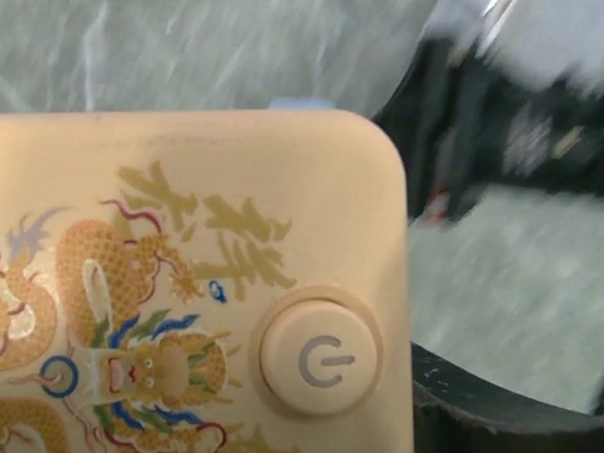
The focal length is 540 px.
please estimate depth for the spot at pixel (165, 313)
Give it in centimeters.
It's roughly 5.7 centimeters from the lens.
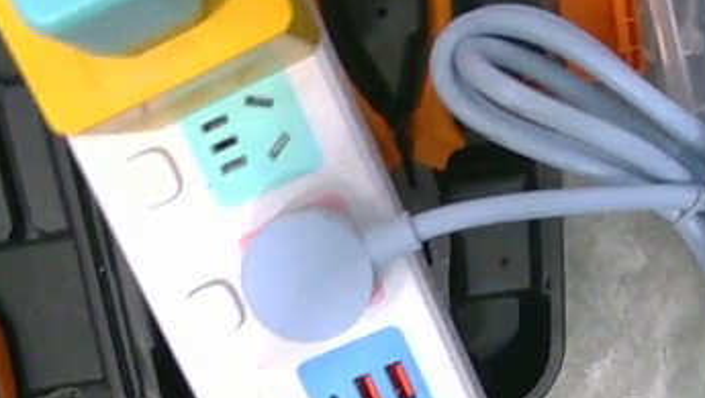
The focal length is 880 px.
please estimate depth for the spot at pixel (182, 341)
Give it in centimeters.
It's roughly 26.2 centimeters from the lens.
